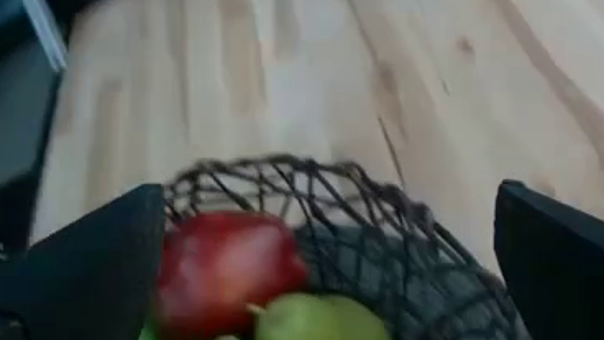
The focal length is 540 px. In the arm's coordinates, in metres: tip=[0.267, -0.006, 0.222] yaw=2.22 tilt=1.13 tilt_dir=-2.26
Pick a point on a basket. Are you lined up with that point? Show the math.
Basket: pixel (388, 258)
Where the gripper would land if lowered vertically: below the picture
Error right in the picture ≈ -0.047 m
Error up in the picture ≈ 0.095 m
Picture right, in the arm's axes = (cos(yaw), sin(yaw)) = (cos(2.22), sin(2.22)) = (-0.605, 0.797)
Picture up, in the arm's axes = (-sin(yaw), cos(yaw)) = (-0.797, -0.605)
Move = error right × picture right + error up × picture up = -0.047 × (-0.605, 0.797) + 0.095 × (-0.797, -0.605) = (-0.047, -0.095) m
New position = tip + move = (0.267, -0.006) + (-0.047, -0.095) = (0.220, -0.101) m
Length of the move = √((-0.047)² + (-0.095)²) = 0.106 m
Lined up (within 0.02 m)? 0.106 ≥ 0.02, so no
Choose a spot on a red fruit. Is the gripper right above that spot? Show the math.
Red fruit: pixel (232, 261)
Where the gripper would land if lowered vertically: below the picture
Error right in the picture ≈ -0.109 m
Error up in the picture ≈ 0.071 m
Picture right, in the arm's axes = (cos(yaw), sin(yaw)) = (cos(2.22), sin(2.22)) = (-0.605, 0.797)
Picture up, in the arm's axes = (-sin(yaw), cos(yaw)) = (-0.797, -0.605)
Move = error right × picture right + error up × picture up = -0.109 × (-0.605, 0.797) + 0.071 × (-0.797, -0.605) = (0.009, -0.130) m
New position = tip + move = (0.267, -0.006) + (0.009, -0.130) = (0.276, -0.136) m
Length of the move = √(0.009² + (-0.130)²) = 0.130 m
Lined up (within 0.02 m)? 0.130 ≥ 0.02, so no
